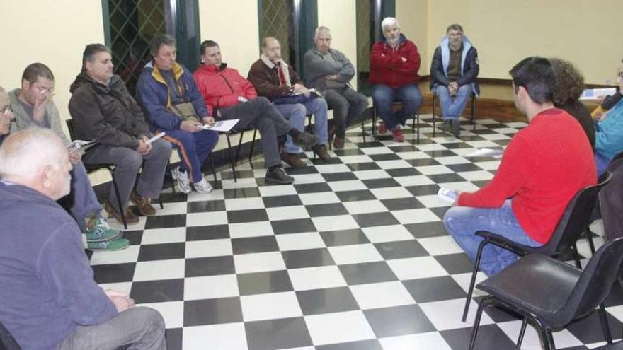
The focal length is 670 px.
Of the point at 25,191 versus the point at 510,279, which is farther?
the point at 510,279

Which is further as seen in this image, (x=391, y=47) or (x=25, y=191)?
(x=391, y=47)

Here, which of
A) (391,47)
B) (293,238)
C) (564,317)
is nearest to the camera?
(564,317)

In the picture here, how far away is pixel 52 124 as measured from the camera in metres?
3.98

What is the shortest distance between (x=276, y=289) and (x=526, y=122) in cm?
511

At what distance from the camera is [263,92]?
19.2 feet

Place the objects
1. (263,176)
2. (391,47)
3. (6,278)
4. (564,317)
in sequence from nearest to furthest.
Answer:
(6,278)
(564,317)
(263,176)
(391,47)

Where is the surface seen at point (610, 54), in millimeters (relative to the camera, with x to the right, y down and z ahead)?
(3277, -1326, 7355)

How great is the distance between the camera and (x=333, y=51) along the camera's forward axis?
22.0ft

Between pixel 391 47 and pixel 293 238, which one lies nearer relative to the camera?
pixel 293 238

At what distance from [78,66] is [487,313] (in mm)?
3183

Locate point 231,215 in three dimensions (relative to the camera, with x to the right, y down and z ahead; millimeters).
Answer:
(-549, 276, 4586)

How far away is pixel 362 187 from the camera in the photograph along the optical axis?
16.9 ft

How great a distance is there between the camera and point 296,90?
6066 mm

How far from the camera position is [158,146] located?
15.2 ft

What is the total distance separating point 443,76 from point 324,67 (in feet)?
4.83

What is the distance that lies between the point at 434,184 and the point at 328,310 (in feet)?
7.64

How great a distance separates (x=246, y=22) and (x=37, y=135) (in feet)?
13.9

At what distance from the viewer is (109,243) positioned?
3977mm

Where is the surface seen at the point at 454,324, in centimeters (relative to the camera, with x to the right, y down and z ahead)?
(63, 66, 297)

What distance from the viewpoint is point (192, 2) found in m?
5.46

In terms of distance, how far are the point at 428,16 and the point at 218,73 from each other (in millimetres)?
4161

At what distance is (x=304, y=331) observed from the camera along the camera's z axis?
2945 millimetres
